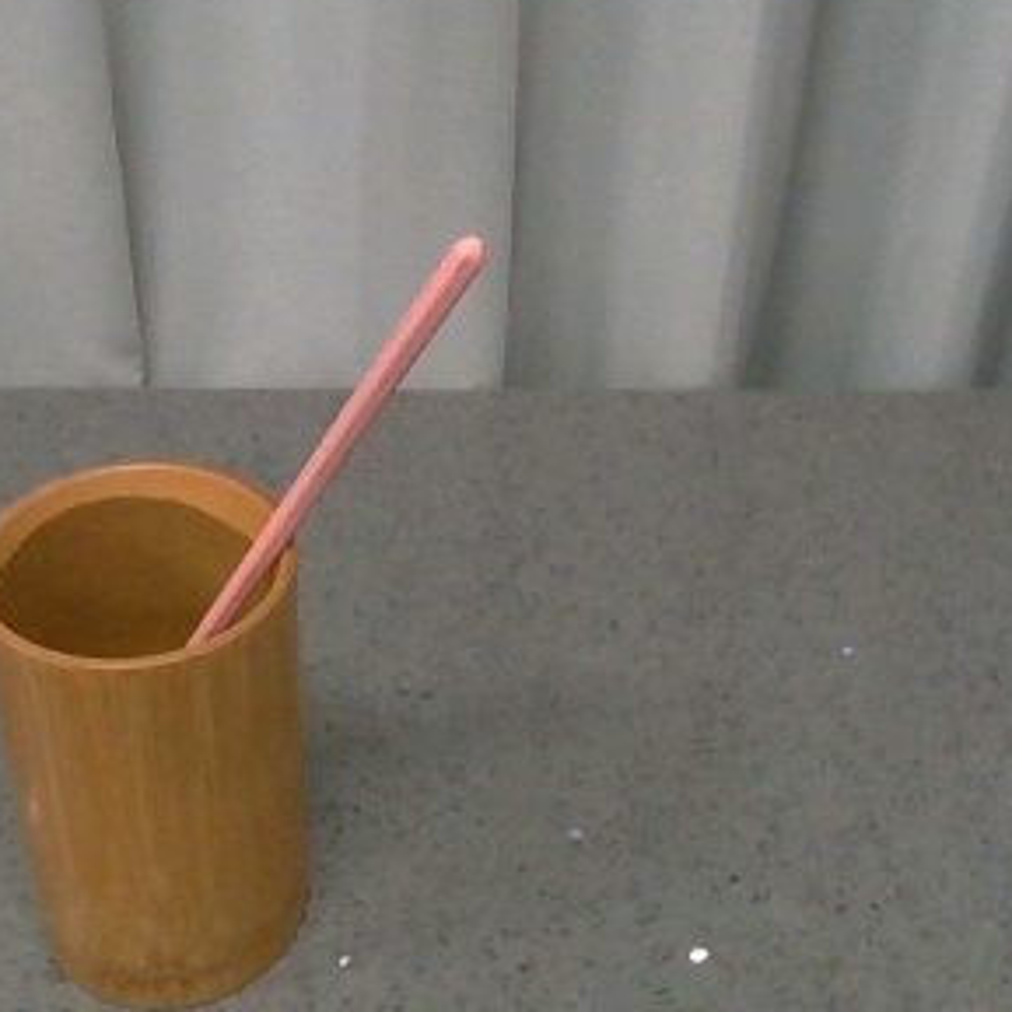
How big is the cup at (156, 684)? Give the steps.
Physical size ≈ 14.7 cm
Endpoints: (108, 466), (224, 992)
Size in pixels = √((224 - 108)² + (992 - 466)²) = 539 px
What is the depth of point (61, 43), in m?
0.563
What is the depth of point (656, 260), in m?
0.641
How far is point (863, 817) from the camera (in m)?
0.438
